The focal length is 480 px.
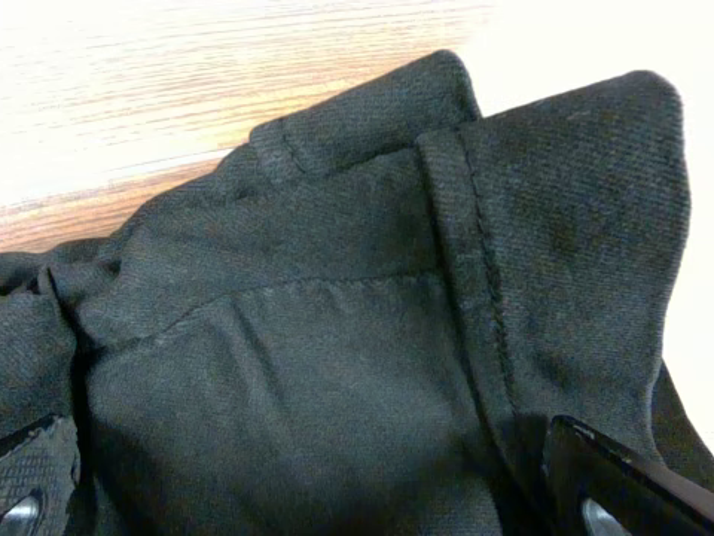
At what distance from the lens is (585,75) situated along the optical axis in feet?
0.713

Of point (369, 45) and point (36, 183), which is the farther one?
point (369, 45)

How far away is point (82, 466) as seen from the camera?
104mm

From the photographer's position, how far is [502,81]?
8.01 inches

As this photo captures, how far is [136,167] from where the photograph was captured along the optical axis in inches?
5.79

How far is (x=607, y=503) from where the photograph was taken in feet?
0.263

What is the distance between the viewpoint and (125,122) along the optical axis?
0.487 ft

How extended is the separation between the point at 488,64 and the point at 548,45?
0.033 m

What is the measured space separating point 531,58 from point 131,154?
166 mm

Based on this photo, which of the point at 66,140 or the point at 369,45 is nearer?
the point at 66,140

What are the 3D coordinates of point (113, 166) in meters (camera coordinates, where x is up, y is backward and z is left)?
(0.032, -0.145, 0.076)

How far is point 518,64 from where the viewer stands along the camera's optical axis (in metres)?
0.208

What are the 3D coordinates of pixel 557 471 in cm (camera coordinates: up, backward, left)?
(-3.9, -9.5, -3.8)

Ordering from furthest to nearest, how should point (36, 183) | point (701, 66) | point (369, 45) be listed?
1. point (701, 66)
2. point (369, 45)
3. point (36, 183)

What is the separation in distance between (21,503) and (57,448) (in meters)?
0.011

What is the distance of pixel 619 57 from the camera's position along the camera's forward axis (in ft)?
0.735

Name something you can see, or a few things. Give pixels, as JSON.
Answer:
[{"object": "black fabric", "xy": [327, 298]}]
